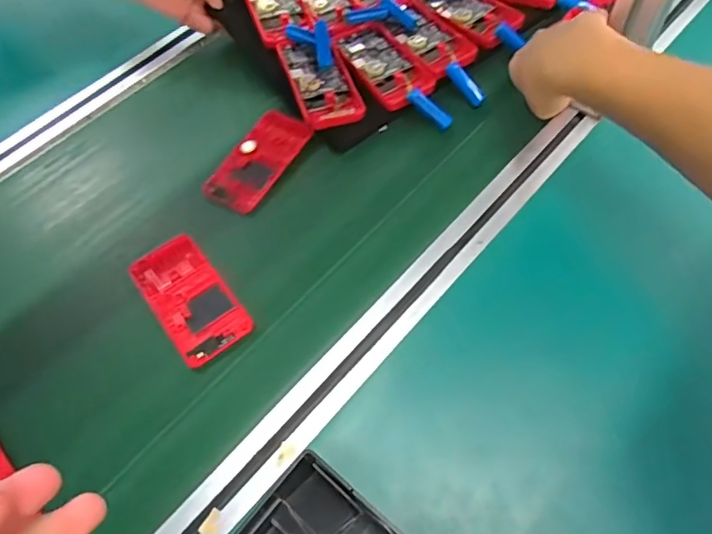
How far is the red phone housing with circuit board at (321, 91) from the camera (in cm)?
56.0
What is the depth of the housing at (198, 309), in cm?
46.3
